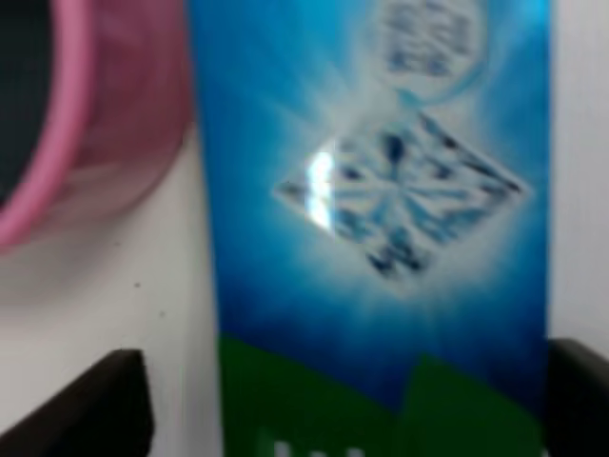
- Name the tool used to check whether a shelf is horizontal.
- A spirit level
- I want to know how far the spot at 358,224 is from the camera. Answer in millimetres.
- Around 81 millimeters.
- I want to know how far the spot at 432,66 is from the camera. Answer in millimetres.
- The depth is 75 millimeters.
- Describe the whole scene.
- A shiny blue package with a sparkling diamond design and a green lower part lies in the middle of a whitish surface. Part of a pink, round, open-topped object is at the upper left. Dark, blurry gripper tips appear at the lower left and lower right edges.
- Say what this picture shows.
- A blurry close-up shows a blue and green package with a diamond-shaped design, next to a pink round object on a pale surface.
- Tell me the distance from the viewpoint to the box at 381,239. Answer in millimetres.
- I'd say 81 millimeters.
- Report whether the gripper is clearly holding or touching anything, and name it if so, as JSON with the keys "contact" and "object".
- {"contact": "unclear", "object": null}
